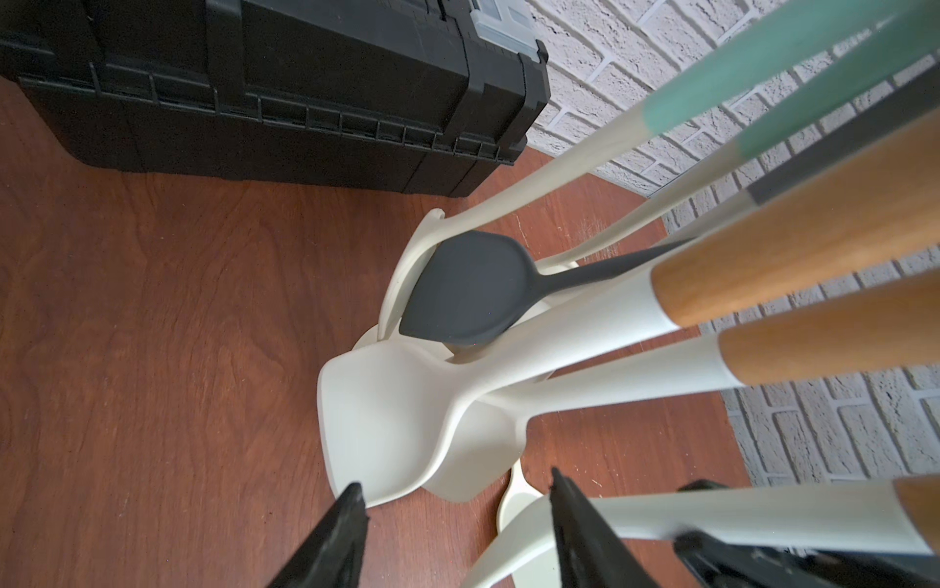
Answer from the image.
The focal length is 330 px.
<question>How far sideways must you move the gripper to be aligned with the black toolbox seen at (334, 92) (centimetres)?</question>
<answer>left: 9.9</answer>
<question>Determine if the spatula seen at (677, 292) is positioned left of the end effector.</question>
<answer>No</answer>
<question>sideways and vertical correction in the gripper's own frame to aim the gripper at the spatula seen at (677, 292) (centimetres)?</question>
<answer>right: 5.5; up: 5.2</answer>
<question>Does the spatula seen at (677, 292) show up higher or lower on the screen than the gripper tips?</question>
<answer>Higher</answer>
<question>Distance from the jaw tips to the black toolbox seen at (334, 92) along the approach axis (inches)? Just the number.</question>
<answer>9.3</answer>
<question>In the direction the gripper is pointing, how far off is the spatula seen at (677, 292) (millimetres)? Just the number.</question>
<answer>14</answer>
